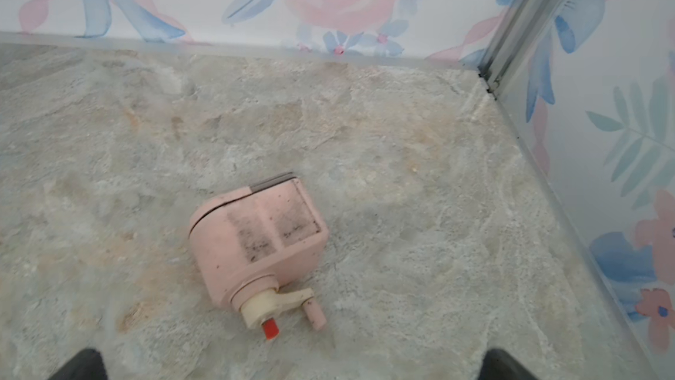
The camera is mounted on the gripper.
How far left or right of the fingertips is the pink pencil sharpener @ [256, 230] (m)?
Roughly 0.030 meters to the left.
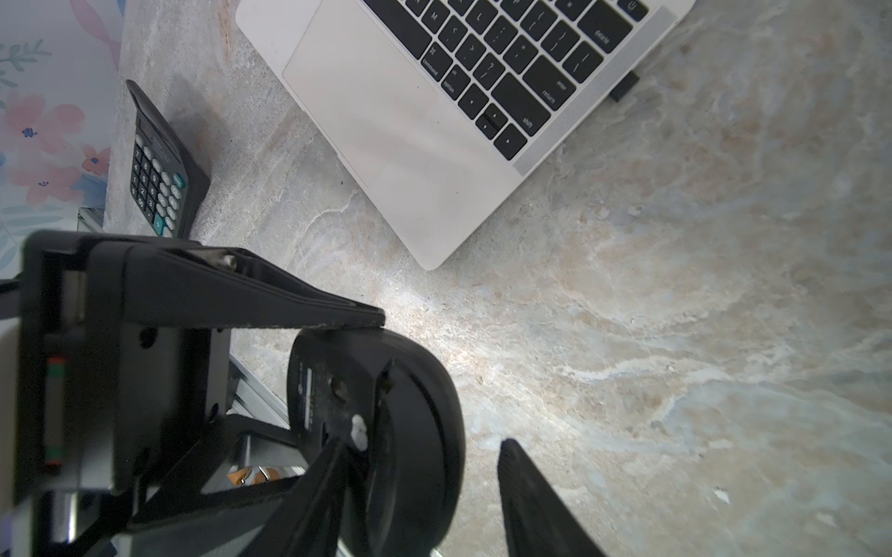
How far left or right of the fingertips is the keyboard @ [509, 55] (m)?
Roughly 0.053 meters to the right.
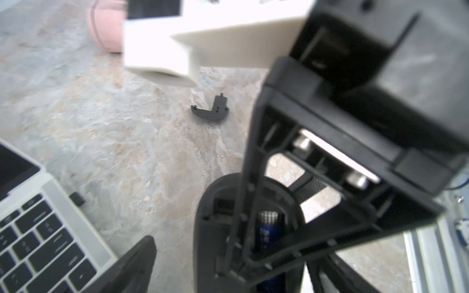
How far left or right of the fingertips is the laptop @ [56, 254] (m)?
Roughly 0.157 meters to the left.
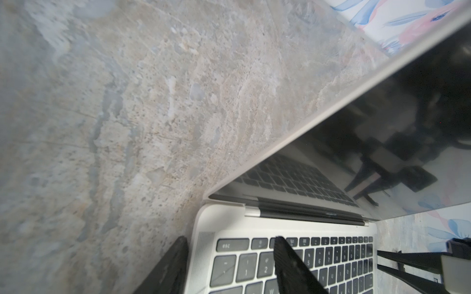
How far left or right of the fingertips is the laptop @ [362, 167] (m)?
Roughly 0.062 meters to the right.
